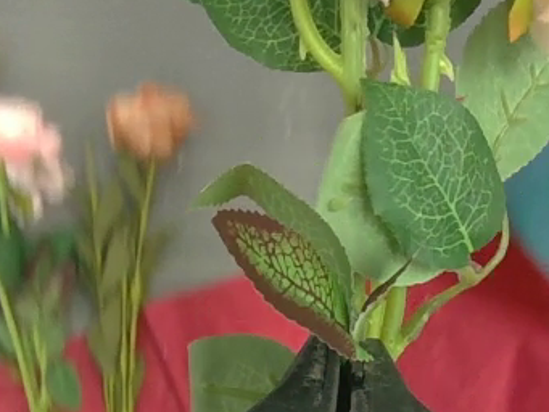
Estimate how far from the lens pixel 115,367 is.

399 mm

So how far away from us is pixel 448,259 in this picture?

128 mm

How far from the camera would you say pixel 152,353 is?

410 mm

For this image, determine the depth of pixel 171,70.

512 mm

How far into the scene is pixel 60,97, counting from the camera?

484 mm

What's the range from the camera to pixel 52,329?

395 mm

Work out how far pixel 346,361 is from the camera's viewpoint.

124 mm

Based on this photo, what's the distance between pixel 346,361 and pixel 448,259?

27 mm

